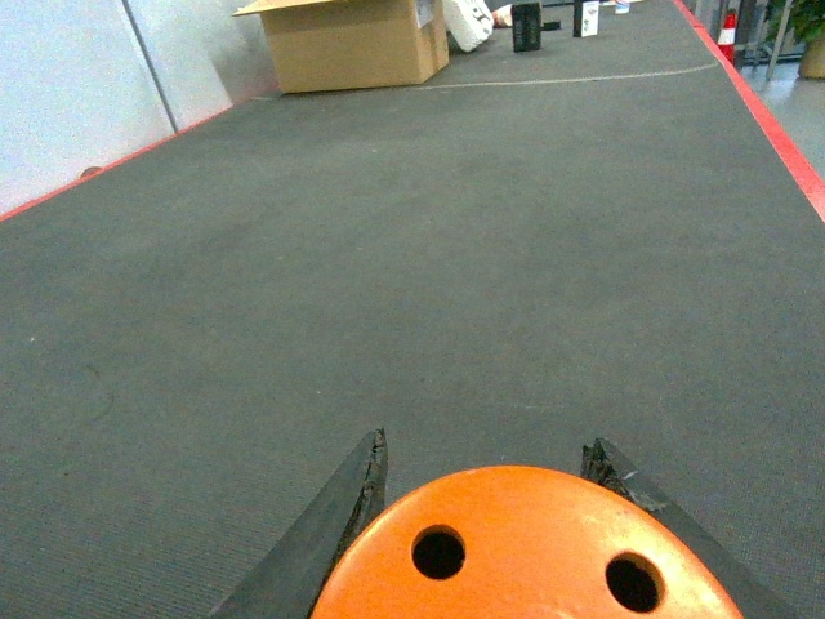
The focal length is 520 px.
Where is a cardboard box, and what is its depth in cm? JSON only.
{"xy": [410, 44], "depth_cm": 133.1}
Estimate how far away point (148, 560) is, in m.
0.326
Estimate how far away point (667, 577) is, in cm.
6.0
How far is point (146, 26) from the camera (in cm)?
124.6
